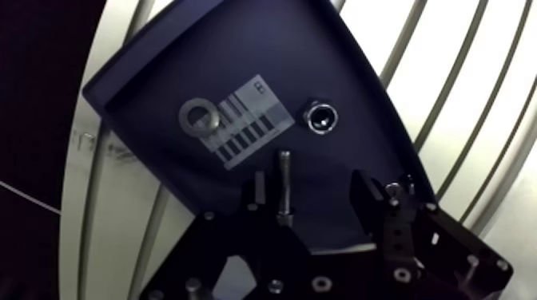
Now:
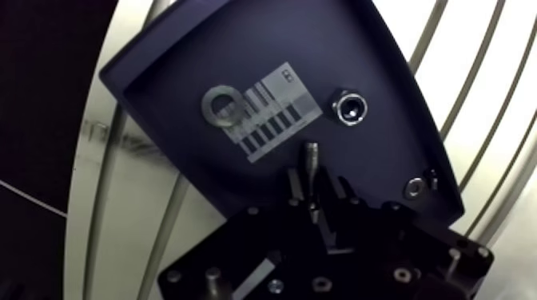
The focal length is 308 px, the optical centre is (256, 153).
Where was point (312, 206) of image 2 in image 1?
[287, 211]
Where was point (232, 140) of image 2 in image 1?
[208, 149]
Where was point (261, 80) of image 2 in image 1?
[234, 93]
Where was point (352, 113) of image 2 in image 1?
[323, 122]
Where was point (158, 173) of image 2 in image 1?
[142, 180]
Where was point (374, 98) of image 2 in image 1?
[346, 107]
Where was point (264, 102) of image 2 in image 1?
[237, 113]
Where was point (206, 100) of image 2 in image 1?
[182, 113]
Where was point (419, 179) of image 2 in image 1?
[396, 184]
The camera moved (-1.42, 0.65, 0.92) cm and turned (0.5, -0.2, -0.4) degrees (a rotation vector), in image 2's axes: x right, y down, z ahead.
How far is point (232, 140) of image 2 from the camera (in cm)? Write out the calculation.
Match in image 1: (208, 149)
Lens distortion: small
Corrected for the turn = (208, 149) rotated by (-0.5, 0.2, 0.4) degrees = (209, 151)
Disparity in x = 209 − 232 = -23 px
Pixels from centre = 209 − 256 = -47 px
Depth = (focal length × move right − pixels from centre × move ahead) ÷ disparity = (308 × (-1.42) − (-47) × 0.92) ÷ (-23) = (-437.36 − (-43.24)) ÷ (-23) = -394.12 ÷ (-23) = 17.1 cm
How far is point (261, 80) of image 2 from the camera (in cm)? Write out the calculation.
Match in image 1: (234, 93)
Lens distortion: small
Corrected for the turn = (234, 93) rotated by (-0.5, 0.2, 0.4) degrees = (236, 96)
Disparity in x = 236 − 261 = -25 px
Pixels from centre = 236 − 256 = -20 px
Depth = (focal length × move right − pixels from centre × move ahead) ÷ disparity = (308 × (-1.42) − (-20) × 0.92) ÷ (-25) = (-437.36 − (-18.4)) ÷ (-25) = -418.96 ÷ (-25) = 16.8 cm
